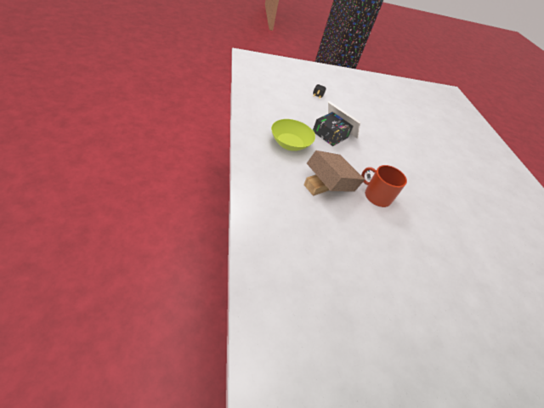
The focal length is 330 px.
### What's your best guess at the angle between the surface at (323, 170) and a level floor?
68 degrees

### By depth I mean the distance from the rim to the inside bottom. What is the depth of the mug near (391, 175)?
8 cm

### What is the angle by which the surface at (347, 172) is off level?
22 degrees

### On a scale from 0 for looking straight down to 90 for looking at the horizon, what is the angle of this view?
43 degrees

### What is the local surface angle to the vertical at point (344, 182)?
2 degrees

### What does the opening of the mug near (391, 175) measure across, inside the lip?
8 cm

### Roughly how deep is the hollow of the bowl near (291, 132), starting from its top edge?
4 cm

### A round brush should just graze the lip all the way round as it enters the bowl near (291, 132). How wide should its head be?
13 cm

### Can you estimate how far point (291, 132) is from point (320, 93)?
29 cm

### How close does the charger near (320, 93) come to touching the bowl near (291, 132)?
25 cm

